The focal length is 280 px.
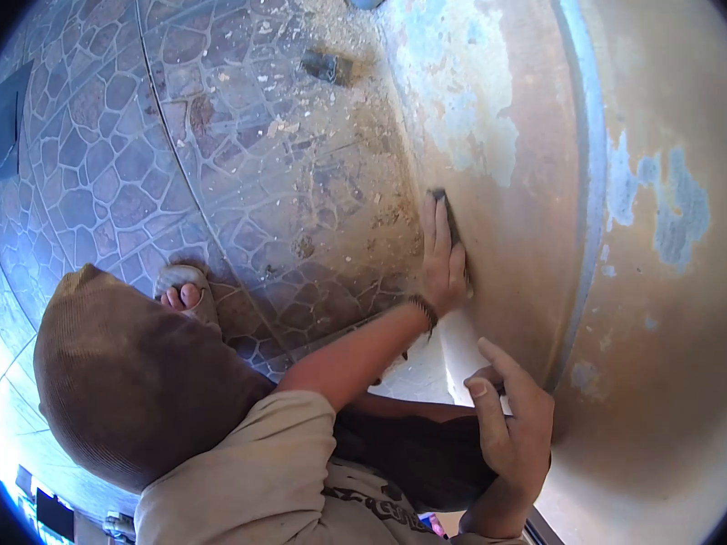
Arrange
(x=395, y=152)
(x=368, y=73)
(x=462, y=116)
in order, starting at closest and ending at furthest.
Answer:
(x=462, y=116), (x=368, y=73), (x=395, y=152)

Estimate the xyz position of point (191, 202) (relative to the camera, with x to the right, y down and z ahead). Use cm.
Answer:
(-24.0, -9.6, 32.7)

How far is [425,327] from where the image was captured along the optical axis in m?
0.368

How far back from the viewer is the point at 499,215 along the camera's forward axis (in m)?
0.260

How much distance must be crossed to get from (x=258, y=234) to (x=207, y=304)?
13.9 cm

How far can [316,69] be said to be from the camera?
0.284 meters

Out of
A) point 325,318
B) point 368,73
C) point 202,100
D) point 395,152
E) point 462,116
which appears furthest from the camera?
point 325,318

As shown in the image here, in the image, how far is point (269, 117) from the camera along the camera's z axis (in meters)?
0.310

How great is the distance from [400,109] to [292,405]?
1.251 ft

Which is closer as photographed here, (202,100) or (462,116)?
(462,116)

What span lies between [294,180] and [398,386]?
0.520 meters

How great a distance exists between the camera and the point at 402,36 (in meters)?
0.243

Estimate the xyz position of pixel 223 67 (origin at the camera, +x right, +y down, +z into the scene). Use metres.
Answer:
(-0.185, -0.264, 0.255)

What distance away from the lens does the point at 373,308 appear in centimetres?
50.3

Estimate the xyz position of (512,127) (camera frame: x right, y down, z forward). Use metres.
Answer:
(0.124, -0.121, 0.186)

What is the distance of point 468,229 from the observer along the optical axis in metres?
0.336

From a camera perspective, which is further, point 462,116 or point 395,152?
point 395,152

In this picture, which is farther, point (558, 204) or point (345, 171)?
point (345, 171)

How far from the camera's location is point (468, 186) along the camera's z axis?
29.0cm

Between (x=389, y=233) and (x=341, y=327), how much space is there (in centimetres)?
19.0

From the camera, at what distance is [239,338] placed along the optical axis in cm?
44.9

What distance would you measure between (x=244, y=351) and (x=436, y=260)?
1.207 ft

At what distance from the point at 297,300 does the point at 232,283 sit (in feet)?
0.361
